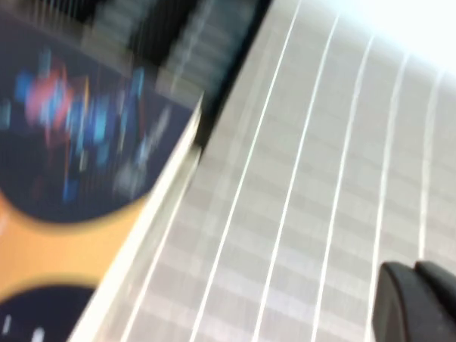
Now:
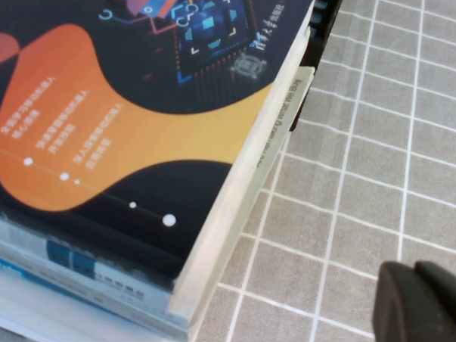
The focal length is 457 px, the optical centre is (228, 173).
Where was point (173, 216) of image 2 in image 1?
[41, 336]
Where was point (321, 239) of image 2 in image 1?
[199, 299]
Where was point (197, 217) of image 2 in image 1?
[63, 338]
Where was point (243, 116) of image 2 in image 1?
[118, 236]
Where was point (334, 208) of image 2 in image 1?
[215, 269]
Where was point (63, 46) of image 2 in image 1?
out of view
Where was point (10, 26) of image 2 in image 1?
out of view
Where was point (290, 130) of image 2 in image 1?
hidden
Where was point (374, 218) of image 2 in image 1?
[248, 279]
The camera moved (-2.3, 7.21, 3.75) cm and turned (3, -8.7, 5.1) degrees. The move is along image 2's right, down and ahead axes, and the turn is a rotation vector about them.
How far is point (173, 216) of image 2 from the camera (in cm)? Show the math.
Match in image 1: (41, 336)
Lens distortion: small
With the camera's turn undone = (41, 336) rotated by (-3, 8.7, -5.1) degrees = (130, 368)
Disparity in y = 368 - 216 = 152 px
Pixels from centre = 368 - 173 = 195 px
Depth = (focal length * move down - pixels from centre * move ahead) / disparity = (457 * 7.21 - 195 * 3.75) / 152 = (3294.97 - 731.25) / 152 = 2563.72 / 152 = 16.9 cm
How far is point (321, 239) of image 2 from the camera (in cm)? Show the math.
Match in image 1: (199, 299)
Lens distortion: small
With the camera's turn undone = (199, 299) rotated by (-3, 8.7, -5.1) degrees = (281, 325)
Disparity in y = 325 - 239 = 86 px
Pixels from centre = 325 - 173 = 152 px
Depth = (focal length * move down - pixels from centre * move ahead) / disparity = (457 * 7.21 - 152 * 3.75) / 86 = (3294.97 - 570) / 86 = 2724.97 / 86 = 31.7 cm
